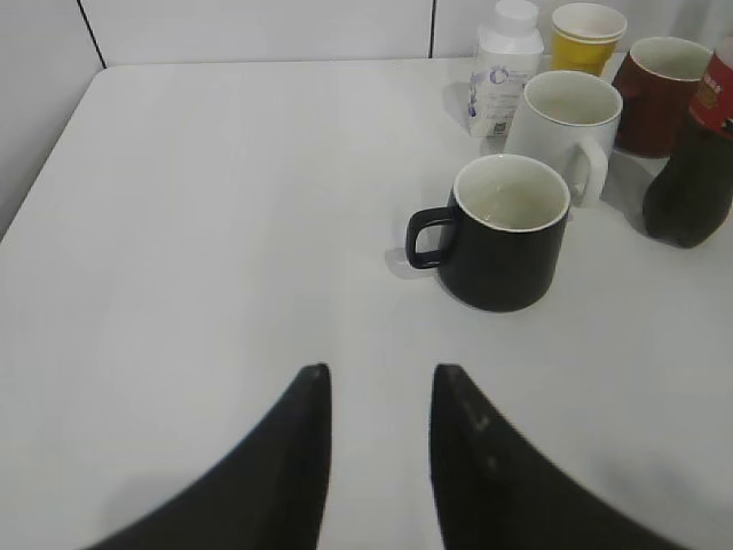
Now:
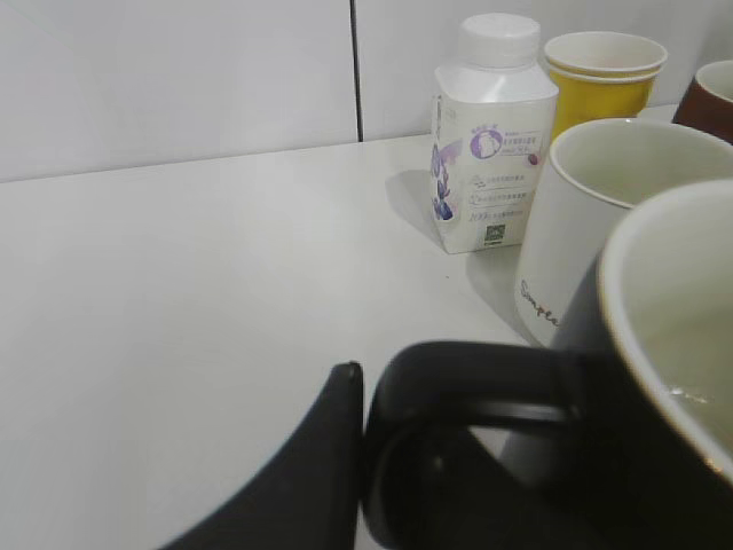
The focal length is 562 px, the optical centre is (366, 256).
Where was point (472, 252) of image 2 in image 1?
[485, 137]
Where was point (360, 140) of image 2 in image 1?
[430, 56]
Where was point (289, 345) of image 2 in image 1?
[378, 174]
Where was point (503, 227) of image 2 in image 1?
[505, 124]
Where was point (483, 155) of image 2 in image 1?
[497, 82]
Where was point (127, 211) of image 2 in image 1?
[285, 90]
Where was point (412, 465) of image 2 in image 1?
on the gripper
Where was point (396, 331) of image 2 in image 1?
[434, 174]
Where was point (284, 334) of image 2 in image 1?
[376, 168]
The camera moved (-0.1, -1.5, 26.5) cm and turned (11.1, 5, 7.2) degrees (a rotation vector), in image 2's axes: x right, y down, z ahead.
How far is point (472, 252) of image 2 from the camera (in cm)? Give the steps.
Match in image 1: (485, 137)
Lens distortion: small
Without the rotation = (485, 137) rotated by (-11.1, -5, -7.2) degrees = (424, 238)
Shift in x = 424 − 472 = -48 px
Pixels from centre = 424 − 366 = 58 px
Depth = (focal length × move right − pixels from centre × move ahead) / shift = (562 × (-0.1) − 58 × 26.5) / (-48) = (-56.2 − 1537) / (-48) = -1593.2 / (-48) = 33.2 cm
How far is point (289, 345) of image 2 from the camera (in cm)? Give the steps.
Match in image 1: (378, 174)
Lens distortion: small
Without the rotation = (378, 174) rotated by (-11.1, -5, -7.2) degrees = (326, 285)
Shift in y = 285 − 345 = -60 px
Pixels from centre = 285 − 256 = 29 px
Depth = (focal length × move down − pixels from centre × move ahead) / shift = (562 × (-1.5) − 29 × 26.5) / (-60) = (-843 − 768.5) / (-60) = -1611.5 / (-60) = 26.9 cm
